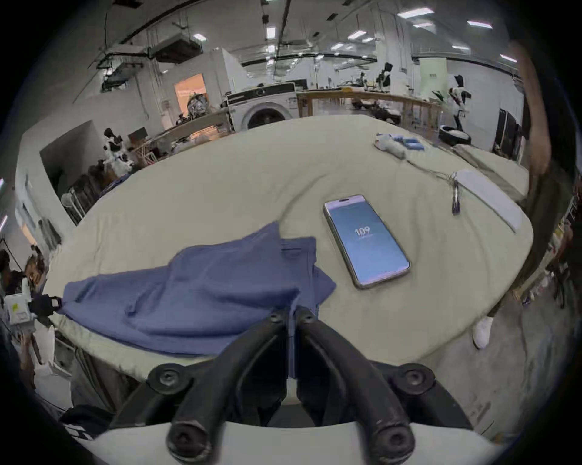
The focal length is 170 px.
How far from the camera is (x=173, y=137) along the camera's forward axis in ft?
4.298

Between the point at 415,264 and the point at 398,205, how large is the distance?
0.376 feet

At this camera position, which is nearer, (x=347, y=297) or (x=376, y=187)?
(x=347, y=297)

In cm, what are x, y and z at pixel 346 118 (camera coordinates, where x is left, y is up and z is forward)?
(-31.7, 65.0, 81.3)

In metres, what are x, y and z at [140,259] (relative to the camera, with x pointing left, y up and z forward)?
(0.299, -0.054, 0.254)

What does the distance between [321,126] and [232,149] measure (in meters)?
0.418

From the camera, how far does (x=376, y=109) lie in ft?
10.048

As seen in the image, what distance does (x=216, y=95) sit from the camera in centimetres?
427.5

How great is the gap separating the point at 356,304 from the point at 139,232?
47.8 centimetres

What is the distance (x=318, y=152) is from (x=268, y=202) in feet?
0.823

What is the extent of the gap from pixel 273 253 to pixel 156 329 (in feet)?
0.462

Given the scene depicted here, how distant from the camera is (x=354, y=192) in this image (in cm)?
28.9

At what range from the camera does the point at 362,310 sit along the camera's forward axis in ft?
0.517

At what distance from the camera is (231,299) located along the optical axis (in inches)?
5.36

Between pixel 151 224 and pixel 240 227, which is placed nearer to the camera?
pixel 240 227

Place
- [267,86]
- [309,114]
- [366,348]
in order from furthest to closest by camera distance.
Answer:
[309,114]
[267,86]
[366,348]

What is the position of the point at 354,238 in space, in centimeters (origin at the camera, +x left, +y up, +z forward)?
(-8.2, -0.8, 21.4)

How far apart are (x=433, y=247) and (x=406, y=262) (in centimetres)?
5.8

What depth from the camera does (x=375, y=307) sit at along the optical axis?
15.6 centimetres

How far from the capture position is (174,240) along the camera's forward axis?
27.9 cm

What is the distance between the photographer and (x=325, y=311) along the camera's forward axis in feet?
0.540

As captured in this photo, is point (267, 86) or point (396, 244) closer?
point (396, 244)

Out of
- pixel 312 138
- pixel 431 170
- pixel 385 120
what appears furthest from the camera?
pixel 385 120
